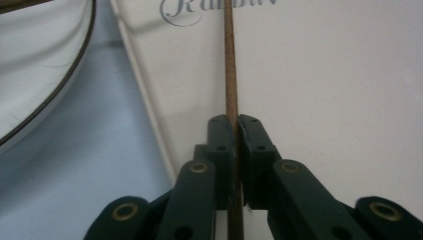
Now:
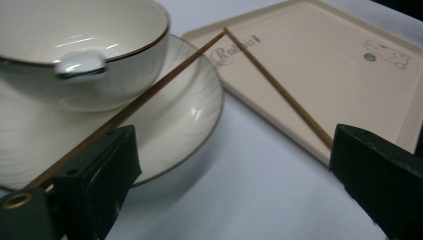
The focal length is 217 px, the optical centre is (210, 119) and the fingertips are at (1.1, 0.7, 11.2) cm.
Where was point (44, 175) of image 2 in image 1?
out of view
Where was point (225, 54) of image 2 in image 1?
[193, 6]
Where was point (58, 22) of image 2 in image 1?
out of view
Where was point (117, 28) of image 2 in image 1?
out of view
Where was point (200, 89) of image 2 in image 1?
[64, 61]
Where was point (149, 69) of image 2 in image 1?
out of view
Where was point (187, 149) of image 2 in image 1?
out of view
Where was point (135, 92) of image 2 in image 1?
out of view
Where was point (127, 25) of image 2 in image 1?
out of view
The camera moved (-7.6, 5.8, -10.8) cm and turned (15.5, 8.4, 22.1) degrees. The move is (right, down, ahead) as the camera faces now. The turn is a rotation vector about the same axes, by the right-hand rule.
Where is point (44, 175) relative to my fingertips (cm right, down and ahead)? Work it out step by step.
Match in image 1: out of view, so can't triangulate
Depth ≈ 12.7 cm
Right of the camera ≈ -9.9 cm
Down from the camera ≈ 3.3 cm
From the fingertips = (right, down, depth) - fingertips = (-9.9, 3.3, 12.7) - (1.1, 0.7, 11.2) = (-11.0, 2.6, 1.5) cm
Between the fingers? no
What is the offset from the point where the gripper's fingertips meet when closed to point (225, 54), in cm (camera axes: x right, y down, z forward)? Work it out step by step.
Match in image 1: (193, 6)
Lens distortion: small
With the camera's turn undone = (193, 6) rotated by (-15.5, -8.4, -22.1) degrees = (135, 88)
Shift in x = 135 - 225 = -90 px
Pixels from centre = 135 - 210 = -75 px
Depth = (focal length * move right - pixels from centre * move ahead) / shift = (217 * (-7.6) - (-75) * (-10.8)) / (-90) = (-1649.2 - 810) / (-90) = -2459.2 / (-90) = 27.3 cm
Right of the camera = (x - centre x) * depth / focal length = (225 - 210) * 27.3 / 217 = 1.9 cm
Down from the camera = (y - centre y) * depth / focal length = (54 - 119) * 27.3 / 217 = -8.2 cm
From the fingertips = (right, down, depth) - fingertips = (1.9, -8.2, 27.3) - (1.1, 0.7, 11.2) = (0.8, -8.9, 16.1) cm
Between the fingers? no
